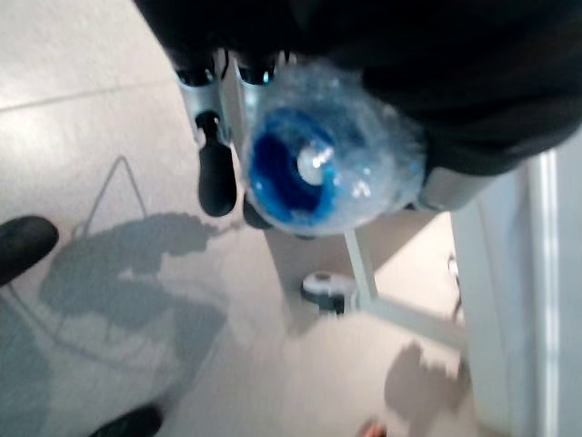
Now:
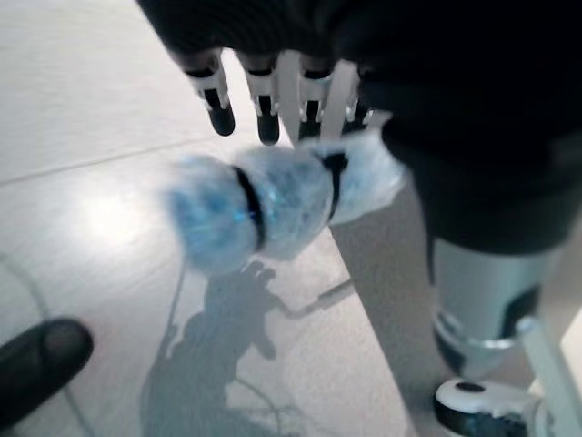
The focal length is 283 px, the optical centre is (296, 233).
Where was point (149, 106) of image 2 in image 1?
[77, 47]
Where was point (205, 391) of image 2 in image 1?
[147, 280]
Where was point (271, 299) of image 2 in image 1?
[195, 222]
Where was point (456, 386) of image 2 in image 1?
[315, 276]
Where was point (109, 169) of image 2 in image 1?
[48, 110]
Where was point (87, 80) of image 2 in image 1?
[15, 17]
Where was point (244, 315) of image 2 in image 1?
[174, 232]
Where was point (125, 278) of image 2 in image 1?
[77, 203]
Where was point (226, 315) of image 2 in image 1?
[161, 232]
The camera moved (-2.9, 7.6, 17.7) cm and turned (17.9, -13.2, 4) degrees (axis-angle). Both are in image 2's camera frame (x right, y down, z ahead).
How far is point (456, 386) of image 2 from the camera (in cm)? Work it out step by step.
In image 1: (315, 276)
Lens distortion: small
With the camera's turn undone = (315, 276) rotated by (-17.9, 13.2, -4) degrees = (396, 375)
Shift in x = 396 - 456 = -60 px
Pixels from centre = 396 - 296 = 100 px
Depth = (focal length * move right - pixels from centre * move ahead) / shift = (283 * (-2.9) - 100 * 17.7) / (-60) = (-820.7 - 1770) / (-60) = -2590.7 / (-60) = 43.2 cm
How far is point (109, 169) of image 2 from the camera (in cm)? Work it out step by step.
In image 1: (48, 110)
Lens distortion: small
With the camera's turn undone = (48, 110) rotated by (-17.9, 13.2, -4) degrees = (153, 227)
Shift in y = 227 - 169 = 58 px
Pixels from centre = 227 - 233 = -6 px
Depth = (focal length * move down - pixels from centre * move ahead) / shift = (283 * 7.6 - (-6) * 17.7) / 58 = (2150.8 - (-106.2)) / 58 = 2257 / 58 = 38.9 cm
